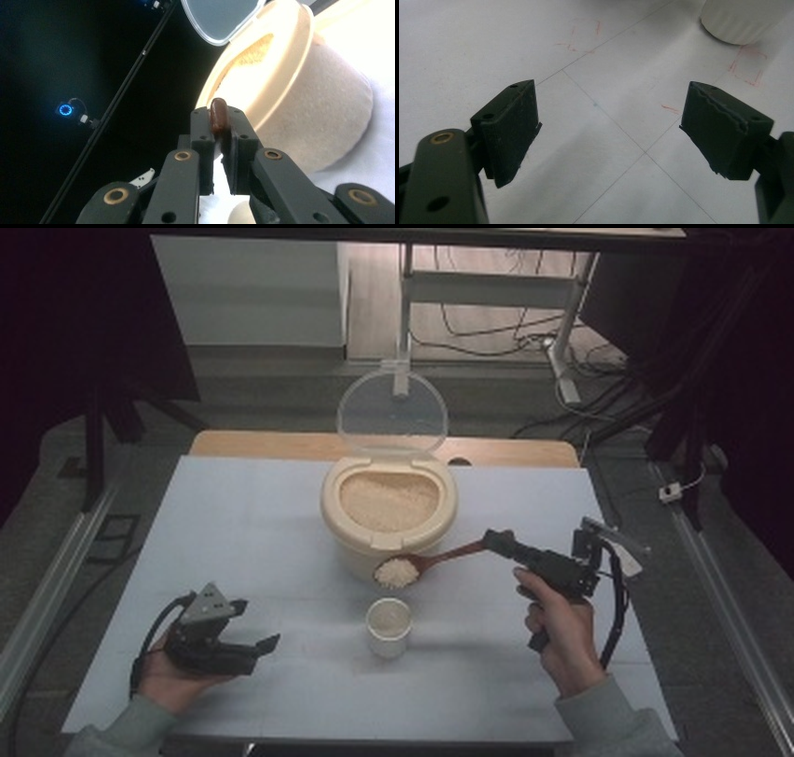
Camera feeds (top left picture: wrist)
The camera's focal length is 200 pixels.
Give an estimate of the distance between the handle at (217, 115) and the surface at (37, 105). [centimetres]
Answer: 123.6cm
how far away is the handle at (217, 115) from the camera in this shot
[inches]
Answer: Maybe 3.6in.
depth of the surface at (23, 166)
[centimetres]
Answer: Looks like 96.8cm.
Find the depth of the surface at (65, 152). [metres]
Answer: Looks like 1.041m.
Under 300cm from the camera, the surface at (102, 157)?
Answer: Yes
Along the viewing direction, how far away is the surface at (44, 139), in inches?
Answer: The camera is 39.9in from the surface at (44, 139).
